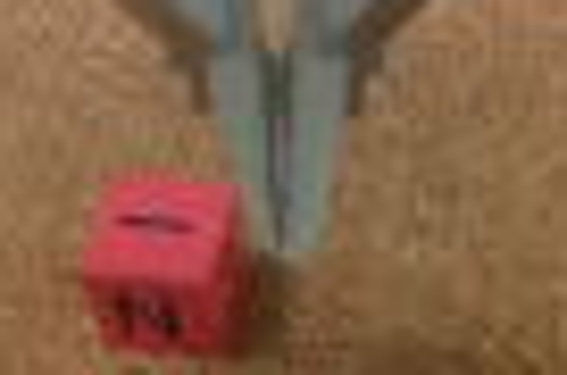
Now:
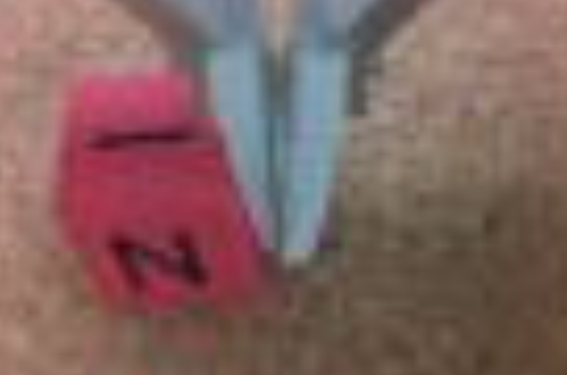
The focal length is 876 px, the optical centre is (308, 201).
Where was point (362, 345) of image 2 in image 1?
[113, 374]
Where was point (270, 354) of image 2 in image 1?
out of view
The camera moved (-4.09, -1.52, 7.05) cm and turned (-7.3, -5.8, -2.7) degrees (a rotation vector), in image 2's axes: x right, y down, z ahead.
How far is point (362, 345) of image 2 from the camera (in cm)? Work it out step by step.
Same point in image 1: (113, 374)
Lens distortion: small
Without the rotation = (113, 374) rotated by (7.3, 5.8, 2.7) degrees = (202, 251)
Parallax in x = 202 - 362 = -160 px
Pixels from centre = 202 - 308 = -106 px
Depth = (focal length × move right - pixels from centre × move ahead) / parallax = (876 × (-4.09) - (-106) × 7.05) / (-160) = (-3582.84 - (-747.3)) / (-160) = -2835.54 / (-160) = 17.7 cm
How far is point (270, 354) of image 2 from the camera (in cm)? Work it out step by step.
Same point in image 1: out of view, so can't triangulate
Depth ≈ 18.0 cm
